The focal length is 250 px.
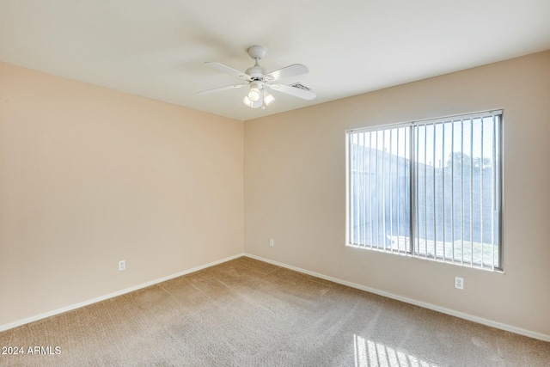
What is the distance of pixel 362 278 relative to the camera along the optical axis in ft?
10.6

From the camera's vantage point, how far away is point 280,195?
4121 millimetres

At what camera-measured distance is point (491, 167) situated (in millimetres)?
2395

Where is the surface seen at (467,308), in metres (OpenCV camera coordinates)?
(1.95, 1.26, 2.50)

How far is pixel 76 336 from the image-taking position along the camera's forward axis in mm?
2232

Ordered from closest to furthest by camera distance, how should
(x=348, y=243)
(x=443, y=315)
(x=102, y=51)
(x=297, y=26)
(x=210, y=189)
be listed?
1. (x=297, y=26)
2. (x=102, y=51)
3. (x=443, y=315)
4. (x=348, y=243)
5. (x=210, y=189)

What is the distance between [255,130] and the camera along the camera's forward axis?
447cm

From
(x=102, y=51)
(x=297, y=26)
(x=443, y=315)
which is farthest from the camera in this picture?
(x=443, y=315)

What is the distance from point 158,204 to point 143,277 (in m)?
0.98

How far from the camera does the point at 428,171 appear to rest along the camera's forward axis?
275 cm

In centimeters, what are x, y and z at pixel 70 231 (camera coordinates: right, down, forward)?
(-224, 53, 271)

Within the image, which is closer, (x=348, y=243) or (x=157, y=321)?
(x=157, y=321)

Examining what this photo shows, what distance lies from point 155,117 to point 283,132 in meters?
1.91

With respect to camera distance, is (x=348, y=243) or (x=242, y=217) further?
(x=242, y=217)

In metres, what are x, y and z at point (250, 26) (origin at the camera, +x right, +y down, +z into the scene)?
(-0.18, -1.15, 1.80)

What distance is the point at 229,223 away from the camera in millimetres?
4426

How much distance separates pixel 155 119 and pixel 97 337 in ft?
8.40

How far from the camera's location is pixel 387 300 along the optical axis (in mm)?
2912

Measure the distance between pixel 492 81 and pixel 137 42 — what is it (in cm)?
323

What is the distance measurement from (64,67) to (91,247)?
6.35 ft

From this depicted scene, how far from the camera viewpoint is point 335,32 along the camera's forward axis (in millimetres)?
1874

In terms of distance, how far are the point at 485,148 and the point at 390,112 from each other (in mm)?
1013

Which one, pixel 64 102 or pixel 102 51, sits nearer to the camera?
pixel 102 51
